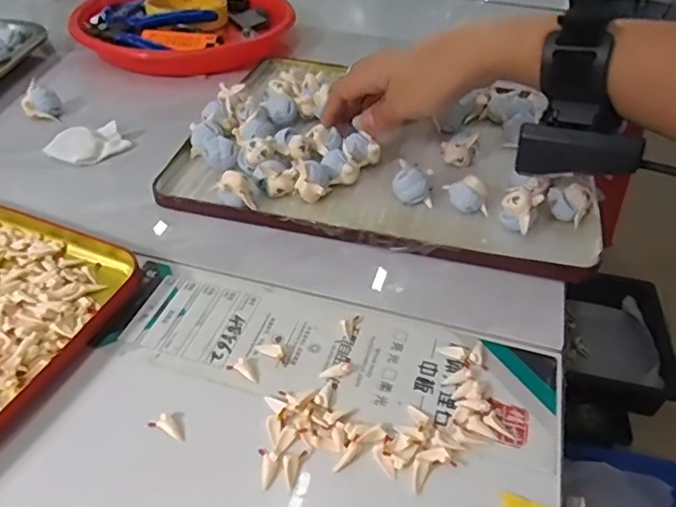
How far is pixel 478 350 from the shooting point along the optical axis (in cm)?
30.0

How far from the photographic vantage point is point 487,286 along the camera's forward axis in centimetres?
34.2

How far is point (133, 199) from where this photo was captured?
398mm

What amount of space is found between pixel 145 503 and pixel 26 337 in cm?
11.2

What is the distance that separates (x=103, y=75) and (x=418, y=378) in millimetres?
424

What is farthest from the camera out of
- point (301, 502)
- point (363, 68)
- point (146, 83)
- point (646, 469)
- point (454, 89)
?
point (646, 469)

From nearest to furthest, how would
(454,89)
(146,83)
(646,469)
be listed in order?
1. (454,89)
2. (146,83)
3. (646,469)

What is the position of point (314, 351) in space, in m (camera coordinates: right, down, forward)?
(-0.013, 0.053, 0.303)

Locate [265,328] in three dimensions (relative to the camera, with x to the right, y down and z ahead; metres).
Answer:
(-0.040, 0.042, 0.315)

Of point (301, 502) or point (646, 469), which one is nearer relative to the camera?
point (301, 502)

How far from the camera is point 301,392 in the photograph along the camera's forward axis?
0.280 meters

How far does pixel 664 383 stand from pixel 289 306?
3.037 feet

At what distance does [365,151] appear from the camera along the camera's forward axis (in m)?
0.413

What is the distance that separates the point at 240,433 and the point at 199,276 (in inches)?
4.42

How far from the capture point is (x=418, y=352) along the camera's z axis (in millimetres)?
303

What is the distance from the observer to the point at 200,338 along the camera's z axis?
309 mm

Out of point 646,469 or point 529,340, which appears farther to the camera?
point 646,469

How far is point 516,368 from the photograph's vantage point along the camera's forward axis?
0.297 m

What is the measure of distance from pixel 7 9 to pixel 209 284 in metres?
0.571

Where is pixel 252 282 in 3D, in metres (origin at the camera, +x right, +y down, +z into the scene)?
(-0.052, 0.018, 0.340)

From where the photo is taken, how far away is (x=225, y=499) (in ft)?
0.802

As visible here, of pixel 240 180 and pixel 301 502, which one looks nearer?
pixel 301 502

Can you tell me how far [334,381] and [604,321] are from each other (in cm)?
105.7
